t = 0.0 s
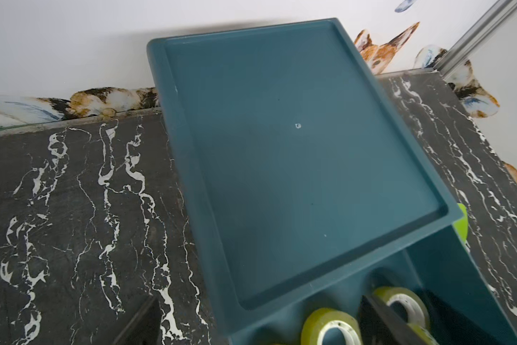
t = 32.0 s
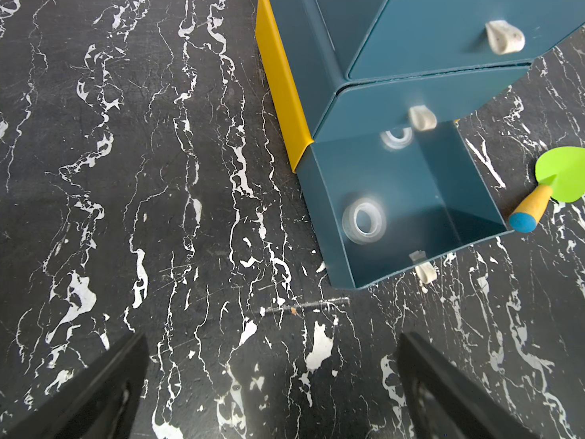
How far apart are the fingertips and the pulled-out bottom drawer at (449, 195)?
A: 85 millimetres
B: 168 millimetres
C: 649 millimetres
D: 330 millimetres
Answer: D
